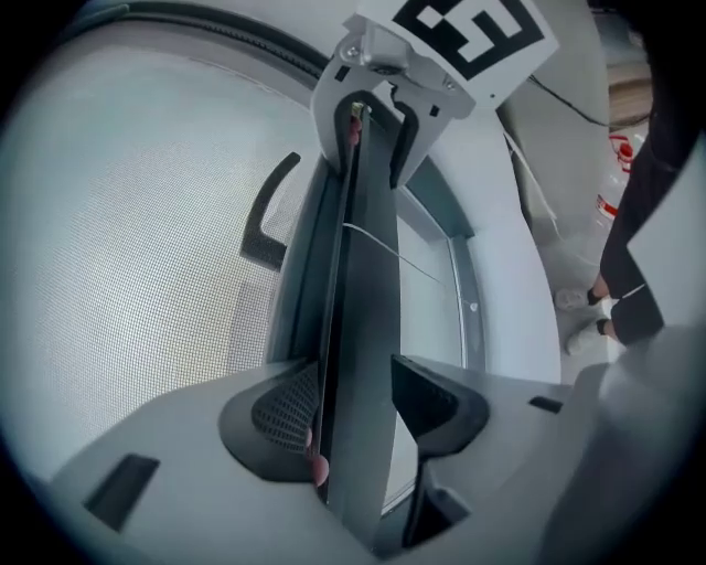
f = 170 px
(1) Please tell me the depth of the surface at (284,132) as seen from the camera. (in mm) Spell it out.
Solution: two hundred eighteen millimetres
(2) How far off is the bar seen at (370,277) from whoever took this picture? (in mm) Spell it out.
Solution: one hundred thirty-two millimetres
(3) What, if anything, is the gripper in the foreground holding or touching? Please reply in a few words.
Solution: Possibly a long, dark grey bar; contact is unclear.
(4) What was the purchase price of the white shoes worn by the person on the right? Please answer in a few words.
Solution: Cannot be determined from the photo.
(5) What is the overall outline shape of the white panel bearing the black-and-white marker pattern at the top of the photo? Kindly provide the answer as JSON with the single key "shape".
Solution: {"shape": "quadrilateral"}
